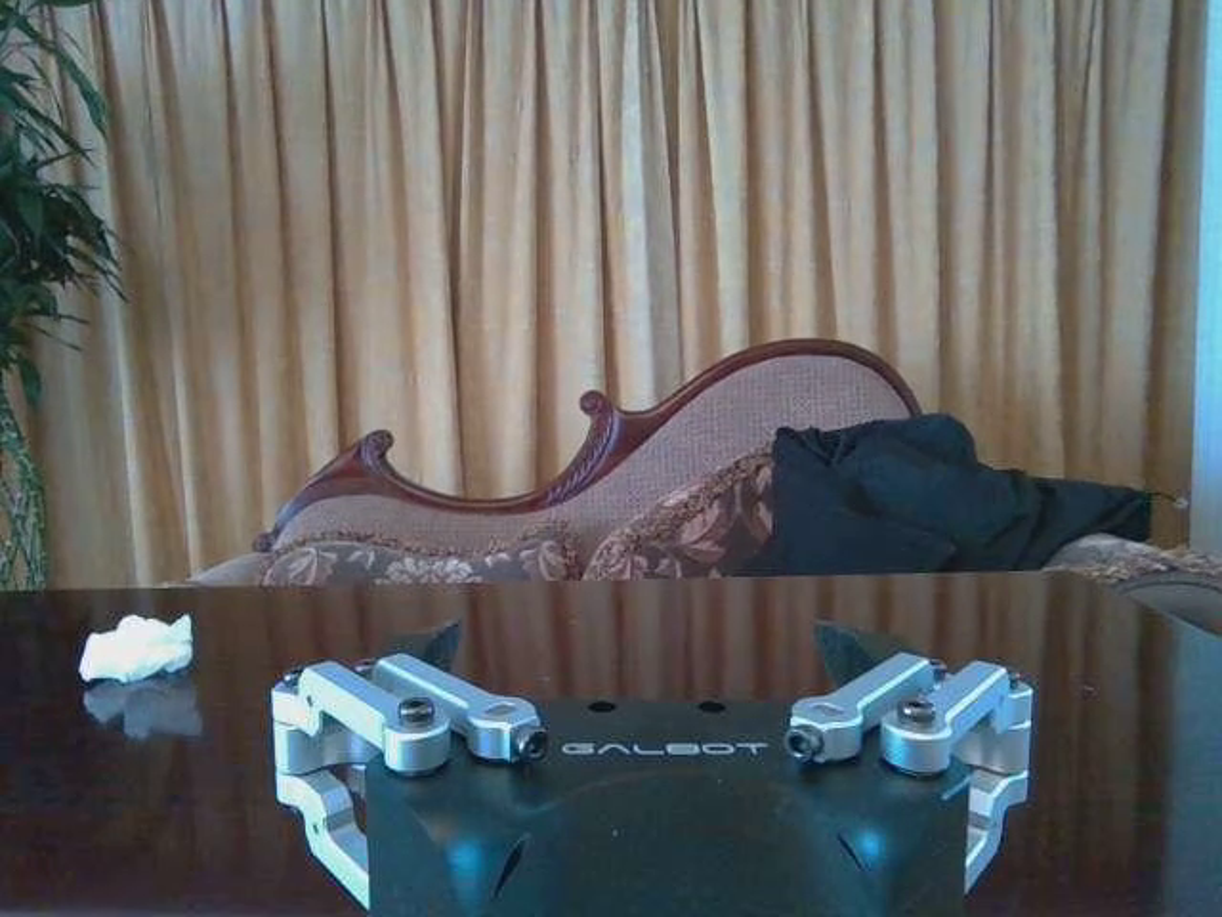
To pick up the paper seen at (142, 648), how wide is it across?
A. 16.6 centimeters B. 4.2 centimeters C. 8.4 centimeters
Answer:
B.
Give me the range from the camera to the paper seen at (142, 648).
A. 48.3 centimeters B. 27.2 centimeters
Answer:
A.
